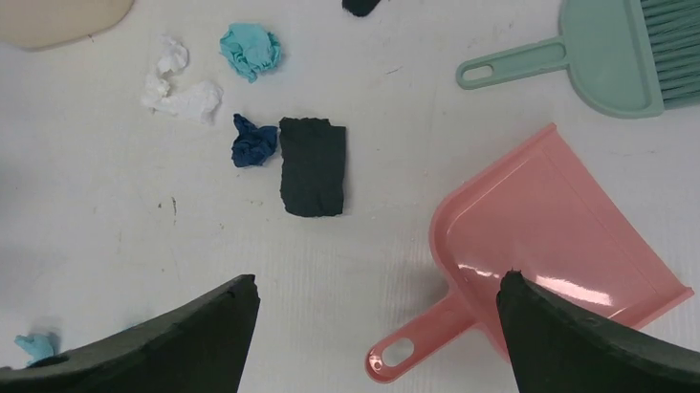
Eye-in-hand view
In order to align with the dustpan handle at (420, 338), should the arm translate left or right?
Should be right.
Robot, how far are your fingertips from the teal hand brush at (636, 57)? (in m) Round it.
Close to 0.27 metres.
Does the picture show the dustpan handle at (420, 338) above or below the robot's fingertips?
In the picture, the dustpan handle at (420, 338) is below the robot's fingertips.
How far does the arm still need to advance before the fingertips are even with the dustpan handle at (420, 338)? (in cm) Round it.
Around 4 centimetres to go.
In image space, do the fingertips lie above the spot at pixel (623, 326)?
Yes.
